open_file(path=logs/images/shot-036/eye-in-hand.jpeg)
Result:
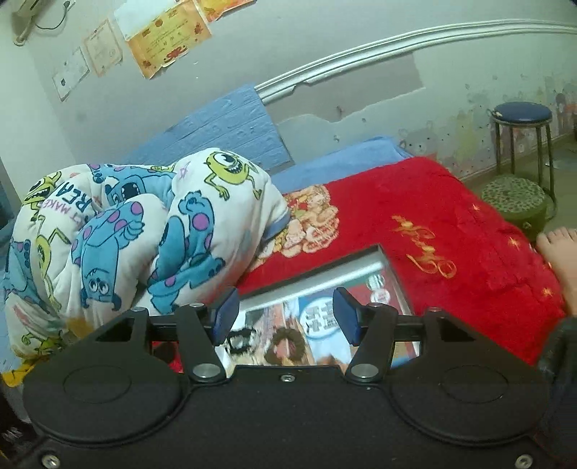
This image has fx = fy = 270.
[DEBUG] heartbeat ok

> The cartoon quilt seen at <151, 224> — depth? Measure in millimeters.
556
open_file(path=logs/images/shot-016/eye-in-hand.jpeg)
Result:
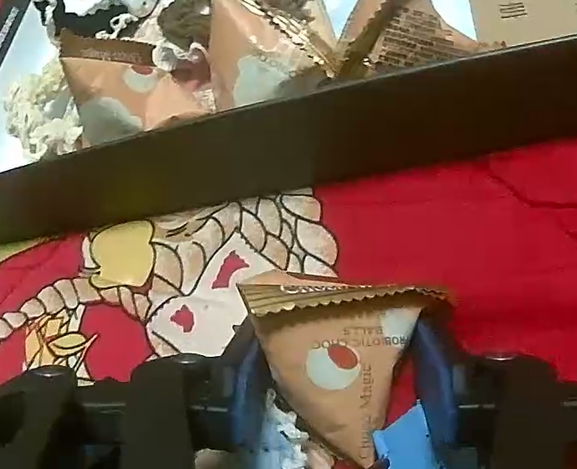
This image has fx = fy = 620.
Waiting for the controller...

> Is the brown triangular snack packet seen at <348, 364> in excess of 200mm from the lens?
No
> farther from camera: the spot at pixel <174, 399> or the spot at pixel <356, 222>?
spot at pixel <356, 222>
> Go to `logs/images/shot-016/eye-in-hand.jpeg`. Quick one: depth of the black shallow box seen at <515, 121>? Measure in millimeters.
171
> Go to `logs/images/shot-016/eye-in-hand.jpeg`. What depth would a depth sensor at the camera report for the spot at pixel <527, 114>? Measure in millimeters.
169
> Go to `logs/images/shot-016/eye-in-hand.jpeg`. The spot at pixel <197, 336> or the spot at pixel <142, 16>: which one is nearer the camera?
spot at pixel <197, 336>
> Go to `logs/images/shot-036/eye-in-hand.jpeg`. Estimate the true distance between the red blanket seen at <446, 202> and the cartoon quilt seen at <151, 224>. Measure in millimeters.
645
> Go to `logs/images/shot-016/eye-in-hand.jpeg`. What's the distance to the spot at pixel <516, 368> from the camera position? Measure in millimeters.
92
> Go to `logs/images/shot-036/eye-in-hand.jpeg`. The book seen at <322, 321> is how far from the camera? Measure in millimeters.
394
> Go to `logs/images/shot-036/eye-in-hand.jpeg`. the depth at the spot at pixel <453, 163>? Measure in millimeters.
1164
